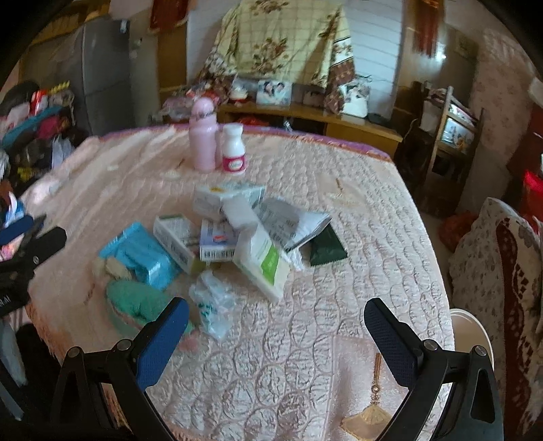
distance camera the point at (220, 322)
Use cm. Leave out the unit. 20.0
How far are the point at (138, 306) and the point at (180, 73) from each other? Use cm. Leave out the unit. 203.4
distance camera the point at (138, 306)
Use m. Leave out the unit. 0.179
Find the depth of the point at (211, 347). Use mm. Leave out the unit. 192
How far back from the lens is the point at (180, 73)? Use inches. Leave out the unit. 50.5
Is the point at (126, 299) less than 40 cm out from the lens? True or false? True.
